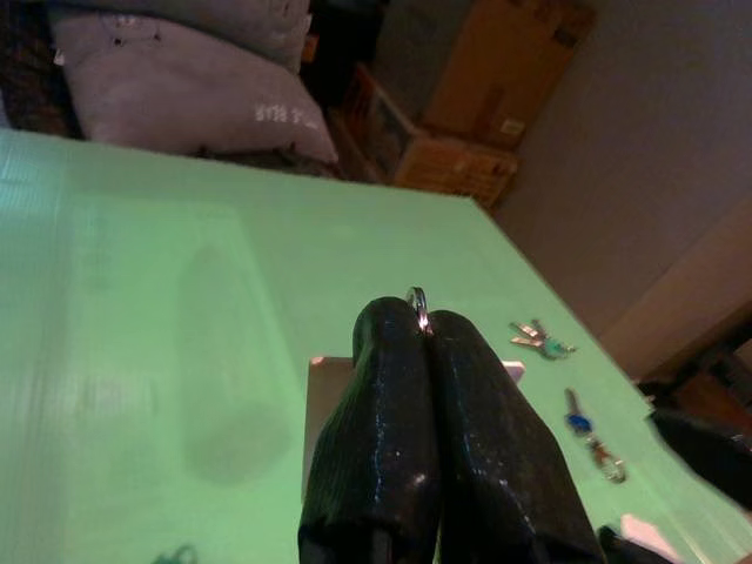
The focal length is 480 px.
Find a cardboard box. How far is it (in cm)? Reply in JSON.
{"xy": [416, 159], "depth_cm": 101.4}
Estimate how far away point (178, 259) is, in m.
0.358
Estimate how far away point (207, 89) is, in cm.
67.4
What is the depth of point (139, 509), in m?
0.222
